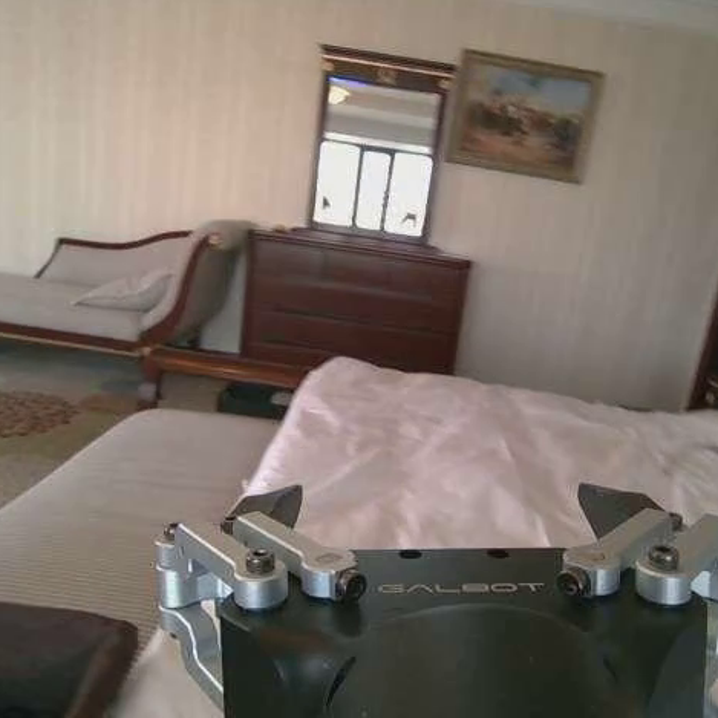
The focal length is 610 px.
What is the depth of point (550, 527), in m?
0.921
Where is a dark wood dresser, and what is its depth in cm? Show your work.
Pixel: (326, 296)
Edges: (246, 293), (461, 310)
Apparent size = √((461 - 246)² + (310 - 293)²) = 216 px
Real size ≈ 112.0 cm
Depth = focal length × real size / apparent size = 610 × 112.0 / 216 = 316.3 cm
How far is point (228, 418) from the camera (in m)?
1.642
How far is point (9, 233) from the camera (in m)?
3.472
